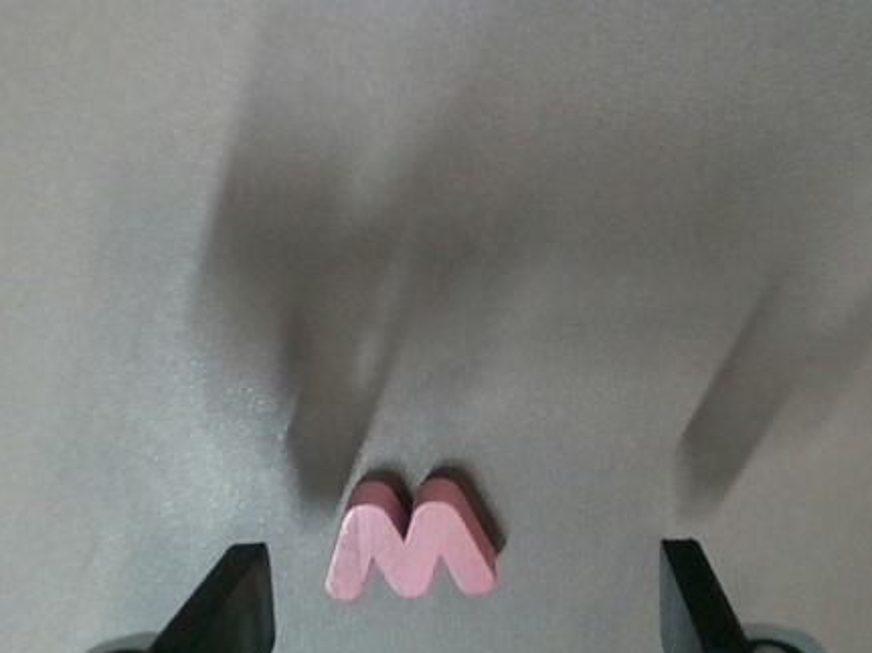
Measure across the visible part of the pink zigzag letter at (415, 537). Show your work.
True size ≈ 3.1 cm
Opposite edges: (337, 540), (486, 535)
Apparent size = √((486 - 337)² + (540 - 535)²) = 149 px
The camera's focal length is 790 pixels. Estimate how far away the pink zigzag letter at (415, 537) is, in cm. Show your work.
Depth = focal length × true size / apparent size = 790 × 3.1 / 149 = 16.4 cm
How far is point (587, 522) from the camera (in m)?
0.169
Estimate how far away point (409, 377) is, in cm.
15.6
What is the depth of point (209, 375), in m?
0.155
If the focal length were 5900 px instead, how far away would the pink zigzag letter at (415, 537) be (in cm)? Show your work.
Depth = focal length × true size / apparent size = 5900 × 3.1 / 149 = 122.8 cm
